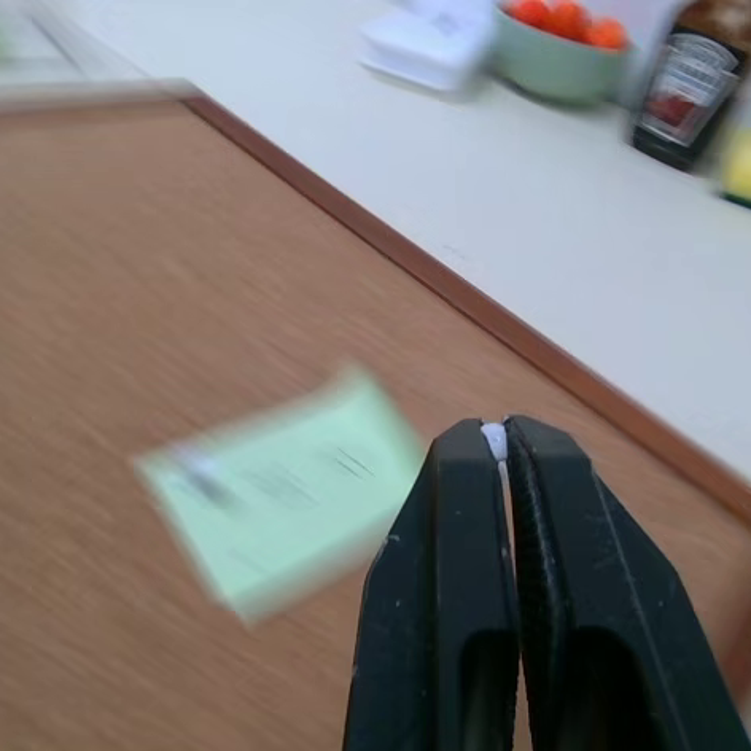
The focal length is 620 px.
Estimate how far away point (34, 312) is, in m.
0.20
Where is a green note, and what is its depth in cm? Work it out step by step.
Position in the image: (282, 497)
Edge pixels: (184, 547), (406, 422)
Size in the image = √((406 − 184)² + (547 − 422)²) = 255 px
Physical size ≈ 7.5 cm
Distance = focal length × physical size ÷ size in the image = 620 × 7.5 ÷ 255 = 18.2 cm
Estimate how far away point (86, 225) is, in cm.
23.8
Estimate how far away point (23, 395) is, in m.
0.17
